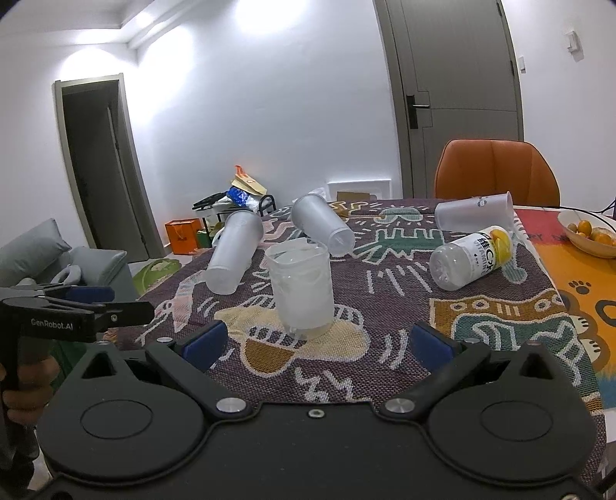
Q: How far is the spot at pixel (136, 204) from where the picture was taken?
A: 2.48 meters
B: 4.91 meters
C: 1.25 meters
D: 9.71 meters
A: A: 2.48 meters
Q: Depth check: which is nearer the camera, the spot at pixel (455, 179) or the spot at pixel (374, 13)?
A: the spot at pixel (374, 13)
B: the spot at pixel (455, 179)
A: B: the spot at pixel (455, 179)
Q: Camera distance of the spot at pixel (393, 275)?
A: 0.66 meters
B: 0.41 meters
A: B: 0.41 meters
Q: Distance of the spot at pixel (255, 130) from the lens?
A: 2.02 meters
B: 3.98 meters
C: 7.81 meters
A: A: 2.02 meters
Q: Checking: how far is the spot at pixel (112, 154) from my camera right now?
A: 4.26 meters
B: 2.22 meters
A: B: 2.22 meters
